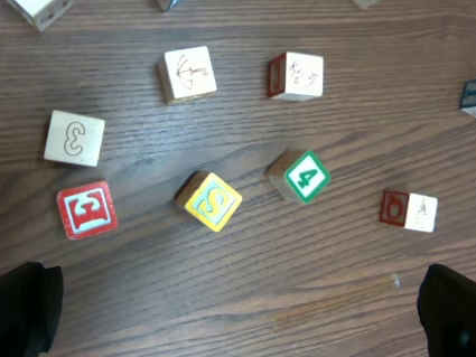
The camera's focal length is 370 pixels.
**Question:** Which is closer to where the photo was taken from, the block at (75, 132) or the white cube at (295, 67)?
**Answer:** The block

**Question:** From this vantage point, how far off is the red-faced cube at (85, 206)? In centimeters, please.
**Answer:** Roughly 21.9 centimeters

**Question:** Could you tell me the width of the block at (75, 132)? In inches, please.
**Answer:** Roughly 1.2 inches

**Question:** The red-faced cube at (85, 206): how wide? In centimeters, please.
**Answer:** Roughly 2.9 centimeters

